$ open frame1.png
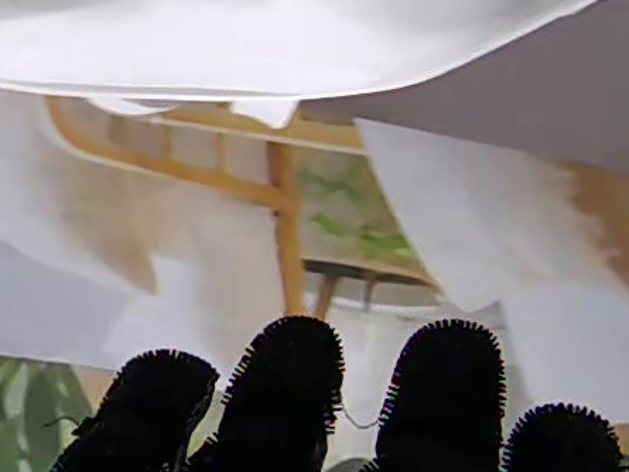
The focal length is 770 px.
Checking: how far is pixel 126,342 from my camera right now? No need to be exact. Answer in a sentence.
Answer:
It's 595 millimeters away.
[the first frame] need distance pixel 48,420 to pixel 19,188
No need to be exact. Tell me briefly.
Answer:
Looks like 189 millimeters.
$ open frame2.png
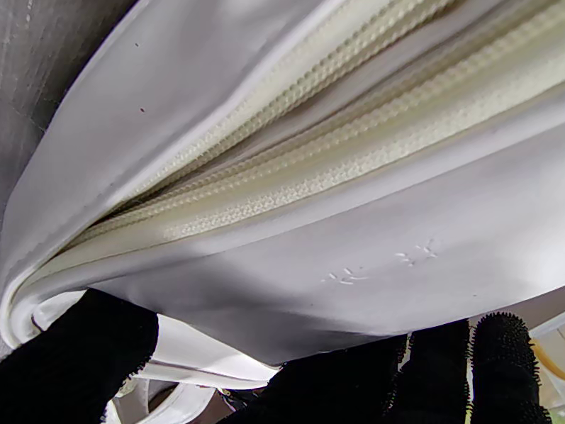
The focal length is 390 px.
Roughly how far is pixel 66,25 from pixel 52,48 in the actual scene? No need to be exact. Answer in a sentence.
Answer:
I'd say 8 millimeters.
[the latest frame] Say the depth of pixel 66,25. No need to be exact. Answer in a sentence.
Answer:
I'd say 107 millimeters.
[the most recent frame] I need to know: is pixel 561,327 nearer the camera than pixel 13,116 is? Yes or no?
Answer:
No.
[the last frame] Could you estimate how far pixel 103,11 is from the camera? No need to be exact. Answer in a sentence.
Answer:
It's roughly 106 millimeters from the lens.
